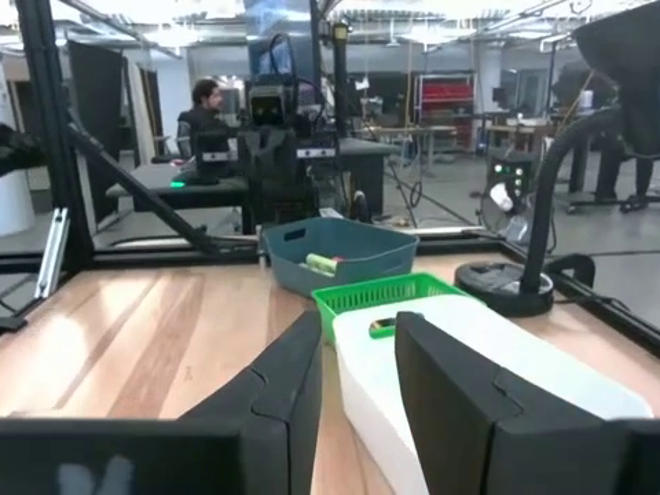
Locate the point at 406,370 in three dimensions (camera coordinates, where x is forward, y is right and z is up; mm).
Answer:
(94, 16, -26)

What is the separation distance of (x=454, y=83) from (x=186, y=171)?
3690 mm

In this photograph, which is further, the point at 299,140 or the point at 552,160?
the point at 299,140

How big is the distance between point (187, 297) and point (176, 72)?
165.60 inches

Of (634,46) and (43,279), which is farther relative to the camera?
(43,279)

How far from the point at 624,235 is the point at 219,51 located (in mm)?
3901

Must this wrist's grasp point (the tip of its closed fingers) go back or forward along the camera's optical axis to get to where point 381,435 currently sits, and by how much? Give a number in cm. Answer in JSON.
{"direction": "forward", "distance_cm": 19.0}

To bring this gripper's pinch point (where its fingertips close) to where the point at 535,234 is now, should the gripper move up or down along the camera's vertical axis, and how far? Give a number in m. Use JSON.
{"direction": "up", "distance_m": 0.035}

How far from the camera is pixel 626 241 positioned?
3.506 meters

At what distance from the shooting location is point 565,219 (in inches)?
162.94

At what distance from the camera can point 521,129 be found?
4.320m

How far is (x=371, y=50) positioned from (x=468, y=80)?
0.957 m

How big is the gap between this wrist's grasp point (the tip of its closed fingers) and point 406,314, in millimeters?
12

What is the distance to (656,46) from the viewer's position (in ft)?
1.416

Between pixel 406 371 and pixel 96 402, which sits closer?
pixel 406 371

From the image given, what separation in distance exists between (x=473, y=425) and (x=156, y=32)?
15.656ft

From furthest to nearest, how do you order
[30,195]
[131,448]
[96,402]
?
[30,195] > [96,402] > [131,448]

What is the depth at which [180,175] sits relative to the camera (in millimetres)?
1201

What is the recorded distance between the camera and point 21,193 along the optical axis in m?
3.533

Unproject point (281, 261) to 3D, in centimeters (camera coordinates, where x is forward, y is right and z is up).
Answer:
(60.5, -6.7, -2.0)

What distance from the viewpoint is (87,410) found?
0.380 m

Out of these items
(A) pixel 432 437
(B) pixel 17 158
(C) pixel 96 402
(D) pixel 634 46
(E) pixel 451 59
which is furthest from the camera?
(E) pixel 451 59

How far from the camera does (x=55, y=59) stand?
0.634 meters

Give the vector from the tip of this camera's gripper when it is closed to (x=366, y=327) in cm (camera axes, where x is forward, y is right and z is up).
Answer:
(28.0, 2.4, -5.1)

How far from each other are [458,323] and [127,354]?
0.343 m

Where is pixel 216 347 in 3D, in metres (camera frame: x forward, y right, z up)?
(0.482, -0.124, -0.109)

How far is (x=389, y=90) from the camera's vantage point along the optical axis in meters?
4.252
